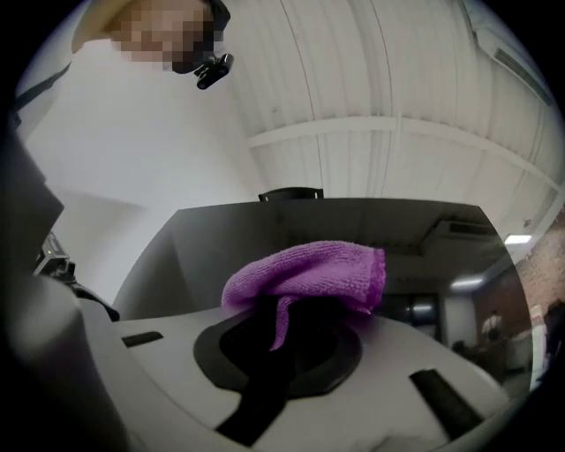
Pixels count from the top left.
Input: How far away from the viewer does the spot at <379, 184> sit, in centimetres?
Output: 128 cm from the camera.
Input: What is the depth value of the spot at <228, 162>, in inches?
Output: It's 42 in away.
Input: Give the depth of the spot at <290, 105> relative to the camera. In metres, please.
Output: 0.99 m, roughly.
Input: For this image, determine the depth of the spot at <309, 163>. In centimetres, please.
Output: Around 139 cm.
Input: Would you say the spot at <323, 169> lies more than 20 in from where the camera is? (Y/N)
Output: Y
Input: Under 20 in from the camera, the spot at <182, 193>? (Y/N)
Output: N
